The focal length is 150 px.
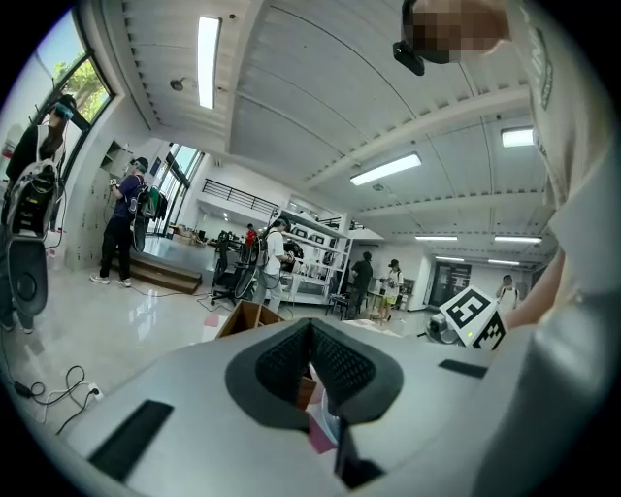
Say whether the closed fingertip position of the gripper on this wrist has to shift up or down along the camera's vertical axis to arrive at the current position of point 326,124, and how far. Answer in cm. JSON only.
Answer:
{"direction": "up", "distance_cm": 177.9}

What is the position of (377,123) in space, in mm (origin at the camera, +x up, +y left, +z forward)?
(1581, -878, 1434)

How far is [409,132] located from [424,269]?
5696 mm

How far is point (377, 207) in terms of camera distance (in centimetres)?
368.1

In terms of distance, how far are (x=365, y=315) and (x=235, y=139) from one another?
494.8 cm

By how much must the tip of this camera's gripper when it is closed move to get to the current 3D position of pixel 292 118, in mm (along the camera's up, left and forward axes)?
(1870, 242, 1556)

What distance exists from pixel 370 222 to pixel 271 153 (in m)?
3.577

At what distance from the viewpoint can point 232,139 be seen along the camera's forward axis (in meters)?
2.180

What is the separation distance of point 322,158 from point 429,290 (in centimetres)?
692.1

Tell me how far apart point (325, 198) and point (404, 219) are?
2.393m

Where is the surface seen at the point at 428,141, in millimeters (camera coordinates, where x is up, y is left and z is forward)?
(1403, -1574, 1350)

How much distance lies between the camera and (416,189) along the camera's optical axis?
2417mm

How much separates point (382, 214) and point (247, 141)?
3.610 meters

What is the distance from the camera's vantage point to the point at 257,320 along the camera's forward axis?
0.852 feet

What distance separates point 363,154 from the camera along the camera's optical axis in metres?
1.873

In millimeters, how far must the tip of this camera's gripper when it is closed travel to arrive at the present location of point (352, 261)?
6199

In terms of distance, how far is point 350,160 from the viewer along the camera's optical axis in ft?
6.876

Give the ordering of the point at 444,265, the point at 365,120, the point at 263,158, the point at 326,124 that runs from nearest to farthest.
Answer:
1. the point at 365,120
2. the point at 326,124
3. the point at 263,158
4. the point at 444,265

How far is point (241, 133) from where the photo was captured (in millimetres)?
2128

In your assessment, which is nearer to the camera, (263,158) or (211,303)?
(211,303)

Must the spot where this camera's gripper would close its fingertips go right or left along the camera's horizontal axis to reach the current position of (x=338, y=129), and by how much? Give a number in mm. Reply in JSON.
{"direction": "right", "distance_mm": 405}

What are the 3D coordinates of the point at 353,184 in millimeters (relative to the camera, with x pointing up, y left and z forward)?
(1387, -987, 3027)

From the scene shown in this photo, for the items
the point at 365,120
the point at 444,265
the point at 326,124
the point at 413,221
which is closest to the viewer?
the point at 365,120

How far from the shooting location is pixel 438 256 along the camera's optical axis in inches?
199.52

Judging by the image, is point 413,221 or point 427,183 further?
point 413,221

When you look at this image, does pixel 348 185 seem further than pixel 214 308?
Yes

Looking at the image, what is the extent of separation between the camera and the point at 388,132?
149.6cm
